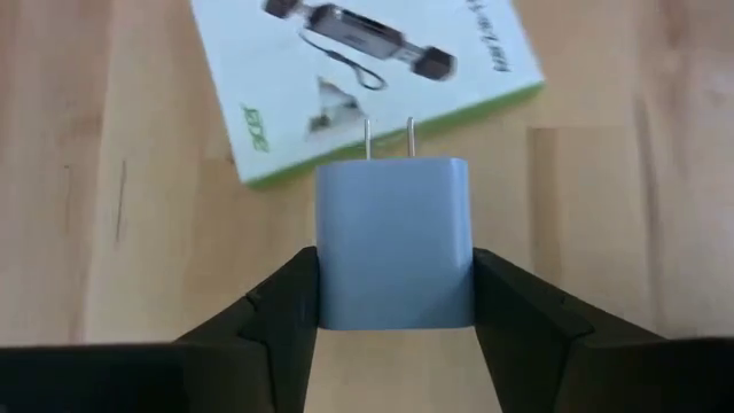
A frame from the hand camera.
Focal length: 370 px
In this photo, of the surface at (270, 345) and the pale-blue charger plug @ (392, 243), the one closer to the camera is the surface at (270, 345).
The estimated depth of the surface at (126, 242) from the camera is 15 cm.
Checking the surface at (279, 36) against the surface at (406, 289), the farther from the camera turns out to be the surface at (279, 36).
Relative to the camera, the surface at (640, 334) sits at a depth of 6 cm.
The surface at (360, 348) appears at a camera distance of 14 cm.
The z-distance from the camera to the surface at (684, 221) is 14 cm.
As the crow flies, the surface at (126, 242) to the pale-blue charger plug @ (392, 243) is 12 cm.
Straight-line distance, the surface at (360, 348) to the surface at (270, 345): 8 cm.
